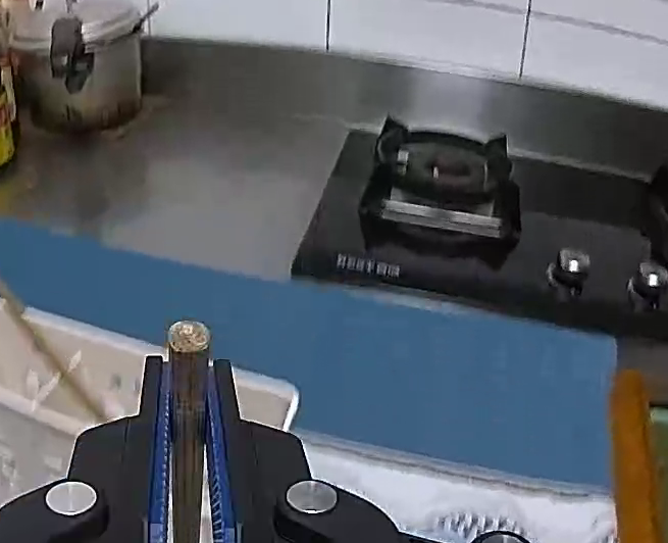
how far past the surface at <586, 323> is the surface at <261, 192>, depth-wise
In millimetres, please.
172 mm behind.

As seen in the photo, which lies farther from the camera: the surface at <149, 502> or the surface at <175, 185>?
The surface at <175, 185> is farther.

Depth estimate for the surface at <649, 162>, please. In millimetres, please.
Maybe 969 mm.

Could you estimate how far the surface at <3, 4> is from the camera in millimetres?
Its depth is about 885 mm.

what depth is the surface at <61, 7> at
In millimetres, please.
Around 906 mm.

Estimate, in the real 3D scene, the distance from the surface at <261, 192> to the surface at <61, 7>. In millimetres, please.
Around 487 mm, point to point.

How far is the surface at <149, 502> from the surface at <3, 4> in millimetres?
Roughly 1072 mm in a straight line.

